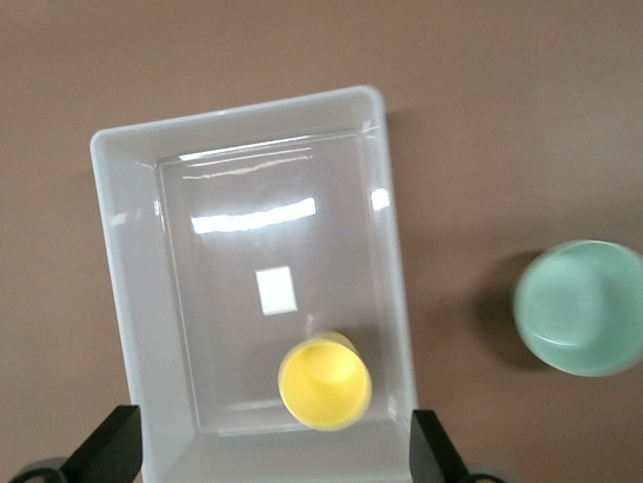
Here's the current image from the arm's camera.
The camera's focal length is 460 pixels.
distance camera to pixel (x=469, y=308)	456 mm
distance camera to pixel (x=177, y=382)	463 mm
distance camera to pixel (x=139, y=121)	476 mm
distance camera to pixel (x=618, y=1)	439 mm
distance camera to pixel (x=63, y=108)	482 mm
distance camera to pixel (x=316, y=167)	465 mm
